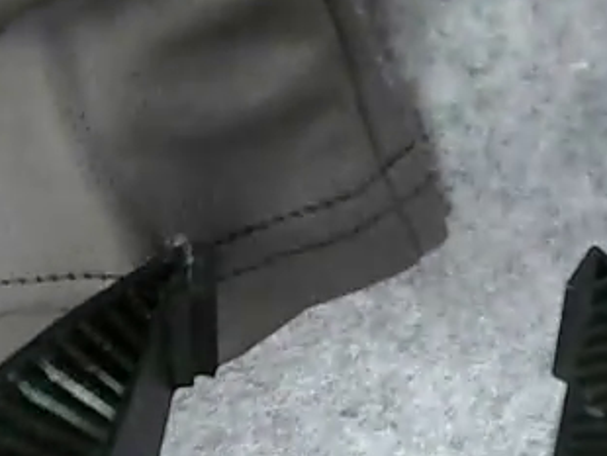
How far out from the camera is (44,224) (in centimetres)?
12.2

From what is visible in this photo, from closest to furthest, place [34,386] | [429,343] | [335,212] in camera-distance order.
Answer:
[34,386]
[335,212]
[429,343]

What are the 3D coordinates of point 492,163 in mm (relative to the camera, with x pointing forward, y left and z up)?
(141, -29, 10)

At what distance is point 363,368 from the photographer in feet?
0.530

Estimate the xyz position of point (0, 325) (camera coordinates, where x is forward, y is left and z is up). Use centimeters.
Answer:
(13.3, 4.5, -1.5)

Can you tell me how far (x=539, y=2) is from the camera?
0.128 meters

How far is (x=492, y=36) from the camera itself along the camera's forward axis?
0.130 metres

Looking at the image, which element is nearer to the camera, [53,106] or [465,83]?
[53,106]

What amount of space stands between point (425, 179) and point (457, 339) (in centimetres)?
3.3

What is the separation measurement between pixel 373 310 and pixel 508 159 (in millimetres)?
35

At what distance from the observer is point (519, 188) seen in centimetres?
14.3

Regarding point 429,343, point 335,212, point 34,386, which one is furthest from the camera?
point 429,343

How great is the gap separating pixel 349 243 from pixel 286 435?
4.9 centimetres

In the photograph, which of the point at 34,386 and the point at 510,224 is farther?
the point at 510,224

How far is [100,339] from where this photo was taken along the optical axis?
0.110m

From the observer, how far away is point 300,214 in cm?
13.1

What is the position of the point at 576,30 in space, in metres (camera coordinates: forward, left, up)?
(0.130, -0.040, 0.029)

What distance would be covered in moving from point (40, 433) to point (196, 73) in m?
0.047

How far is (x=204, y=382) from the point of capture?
0.163 metres

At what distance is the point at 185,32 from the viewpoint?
0.350ft

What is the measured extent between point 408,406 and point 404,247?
38 millimetres

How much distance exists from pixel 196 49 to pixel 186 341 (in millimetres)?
40
